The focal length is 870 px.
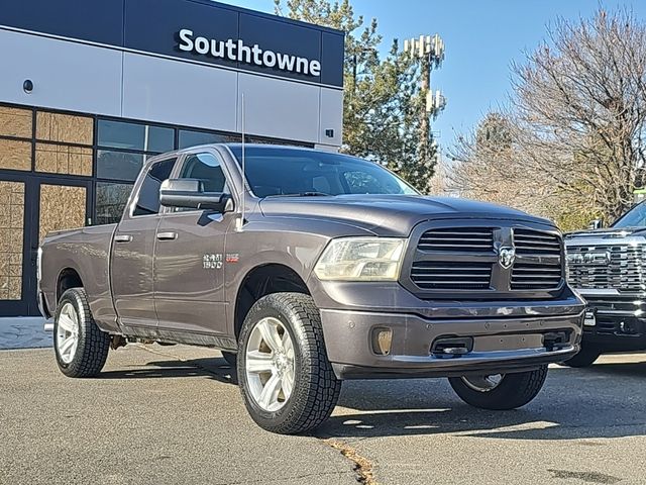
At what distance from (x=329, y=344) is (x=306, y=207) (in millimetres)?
979

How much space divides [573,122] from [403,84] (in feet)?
30.0

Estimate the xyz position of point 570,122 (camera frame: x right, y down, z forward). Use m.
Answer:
(6.21, -3.00, 21.83)

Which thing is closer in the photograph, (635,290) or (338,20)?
(635,290)

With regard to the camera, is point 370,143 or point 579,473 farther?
point 370,143

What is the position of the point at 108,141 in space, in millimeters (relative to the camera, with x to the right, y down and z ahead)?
(-3723, -1743, 15109)

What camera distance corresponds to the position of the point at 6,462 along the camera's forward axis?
15.3 feet

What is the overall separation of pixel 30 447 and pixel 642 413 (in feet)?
14.0

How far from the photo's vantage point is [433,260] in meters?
5.04

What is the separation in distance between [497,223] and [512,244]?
0.16 metres

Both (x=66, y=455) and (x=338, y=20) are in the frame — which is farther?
(x=338, y=20)

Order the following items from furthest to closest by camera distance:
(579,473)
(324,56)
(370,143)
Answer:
(370,143) > (324,56) > (579,473)

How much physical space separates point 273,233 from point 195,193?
0.82 metres

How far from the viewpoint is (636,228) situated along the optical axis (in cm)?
830

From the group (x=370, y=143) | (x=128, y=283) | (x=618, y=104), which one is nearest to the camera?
(x=128, y=283)

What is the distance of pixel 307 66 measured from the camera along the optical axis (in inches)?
690

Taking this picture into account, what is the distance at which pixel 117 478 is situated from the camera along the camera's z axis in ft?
14.3

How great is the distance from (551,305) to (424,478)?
160cm

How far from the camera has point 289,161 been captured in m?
6.64

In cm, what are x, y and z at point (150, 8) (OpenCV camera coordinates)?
(-305, -414, 1542)

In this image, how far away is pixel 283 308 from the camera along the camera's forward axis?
5.27 m

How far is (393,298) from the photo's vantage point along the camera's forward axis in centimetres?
487

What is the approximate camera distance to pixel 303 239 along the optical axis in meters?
5.23
